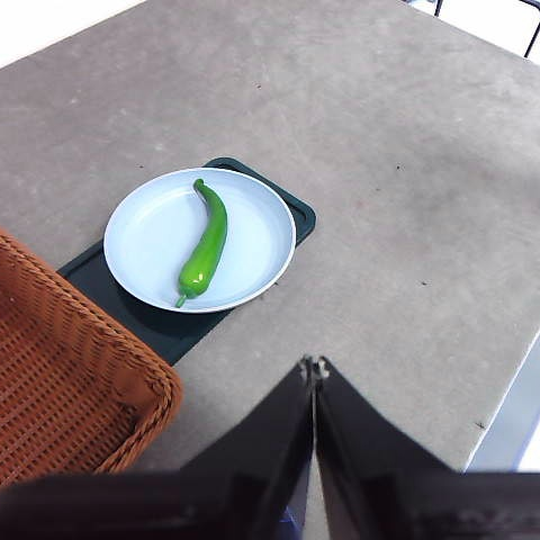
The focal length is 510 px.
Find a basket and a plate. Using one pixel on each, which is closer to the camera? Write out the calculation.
Basket: at (54, 388), depth ≈ 45.6 cm
Plate: at (154, 230), depth ≈ 58.2 cm
Compare the depths: 45.6 < 58.2
Answer: basket
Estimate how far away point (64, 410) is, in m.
0.443
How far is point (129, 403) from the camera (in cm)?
44.5
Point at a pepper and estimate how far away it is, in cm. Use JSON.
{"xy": [199, 269], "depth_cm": 52.9}
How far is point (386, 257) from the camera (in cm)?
59.3
